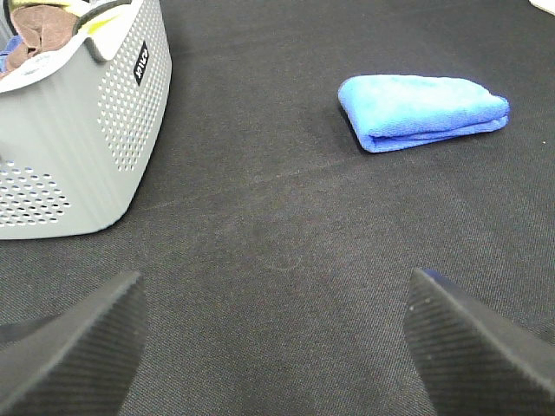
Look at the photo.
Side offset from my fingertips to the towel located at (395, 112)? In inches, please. From here, 5.4 in to the right.
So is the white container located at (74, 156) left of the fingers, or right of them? I'm going with left.
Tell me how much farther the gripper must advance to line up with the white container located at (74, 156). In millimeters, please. Estimated 248 mm.
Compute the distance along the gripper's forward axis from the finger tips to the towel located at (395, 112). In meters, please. About 0.367 m.
